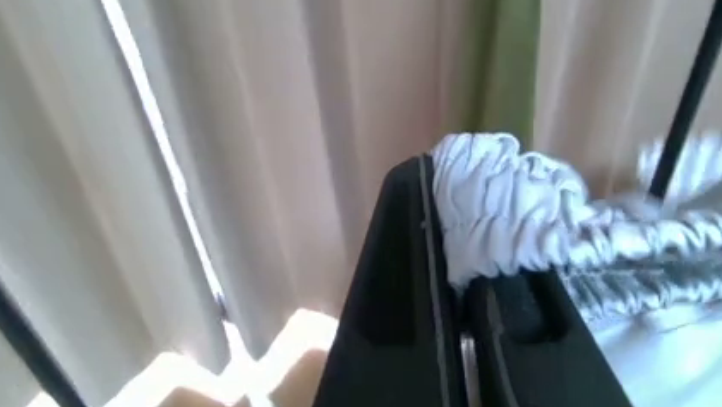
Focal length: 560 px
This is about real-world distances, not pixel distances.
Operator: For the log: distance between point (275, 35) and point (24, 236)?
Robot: About 14.8 in, straight-line.
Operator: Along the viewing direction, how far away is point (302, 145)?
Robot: I'd say 27.7 in.
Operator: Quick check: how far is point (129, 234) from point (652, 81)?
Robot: They're about 30.7 in apart.
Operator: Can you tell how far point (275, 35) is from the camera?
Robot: It's roughly 23.9 in from the lens.
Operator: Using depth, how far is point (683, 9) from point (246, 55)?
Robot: It comes to 24.3 in.
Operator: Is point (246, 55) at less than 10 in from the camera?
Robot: no
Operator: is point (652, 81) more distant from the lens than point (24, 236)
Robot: yes
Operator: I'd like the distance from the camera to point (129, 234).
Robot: About 27.8 in from the camera.
